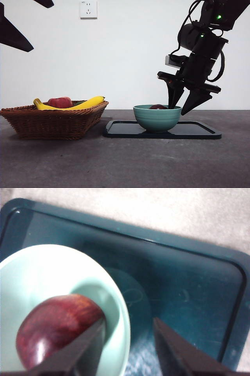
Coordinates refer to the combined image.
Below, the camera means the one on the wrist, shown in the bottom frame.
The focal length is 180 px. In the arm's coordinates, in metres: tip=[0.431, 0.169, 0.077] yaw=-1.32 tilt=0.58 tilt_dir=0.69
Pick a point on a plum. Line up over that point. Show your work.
Plum: at (59, 326)
Going straight down, the gripper lands at: (129, 323)
Offset right in the image ≈ -0.041 m
Offset up in the image ≈ -0.001 m
Image right, in the arm's axes = (cos(yaw), sin(yaw)) = (cos(-1.32), sin(-1.32)) = (0.248, -0.969)
Image up, in the arm's axes = (-sin(yaw), cos(yaw)) = (0.969, 0.248)
Move = offset right · image right + offset up · image up = -0.041 · (0.248, -0.969) + (-0.001) · (0.969, 0.248) = (-0.011, 0.039) m
Goal = tip + move = (0.431, 0.169) + (-0.011, 0.039) = (0.420, 0.208) m
Distance to move = √((-0.011)² + 0.039²) = 0.041 m
Lined up before moving (within 0.02 m)? 0.041 ≥ 0.02, so no
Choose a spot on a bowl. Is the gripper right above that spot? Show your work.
Bowl: at (43, 274)
Going straight down, the gripper lands at: (129, 323)
Offset right in the image ≈ -0.074 m
Offset up in the image ≈ 0.038 m
Image right, in the arm's axes = (cos(yaw), sin(yaw)) = (cos(-1.32), sin(-1.32)) = (0.248, -0.969)
Image up, in the arm's axes = (-sin(yaw), cos(yaw)) = (0.969, 0.248)
Move = offset right · image right + offset up · image up = -0.074 · (0.248, -0.969) + 0.038 · (0.969, 0.248) = (0.018, 0.081) m
Goal = tip + move = (0.431, 0.169) + (0.018, 0.081) = (0.449, 0.250) m
Distance to move = √(0.018² + 0.081²) = 0.083 m
Lined up (within 0.02 m)? 0.083 ≥ 0.02, so no
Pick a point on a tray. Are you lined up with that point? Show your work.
Tray: at (187, 286)
Going straight down, the gripper lands at: (129, 323)
Offset right in the image ≈ 0.042 m
Offset up in the image ≈ 0.031 m
Image right, in the arm's axes = (cos(yaw), sin(yaw)) = (cos(-1.32), sin(-1.32)) = (0.248, -0.969)
Image up, in the arm's axes = (-sin(yaw), cos(yaw)) = (0.969, 0.248)
Move = offset right · image right + offset up · image up = 0.042 · (0.248, -0.969) + 0.031 · (0.969, 0.248) = (0.040, -0.033) m
Goal = tip + move = (0.431, 0.169) + (0.040, -0.033) = (0.471, 0.136) m
Distance to move = √(0.040² + (-0.033)²) = 0.052 m
Lined up (within 0.02 m)? 0.052 ≥ 0.02, so no
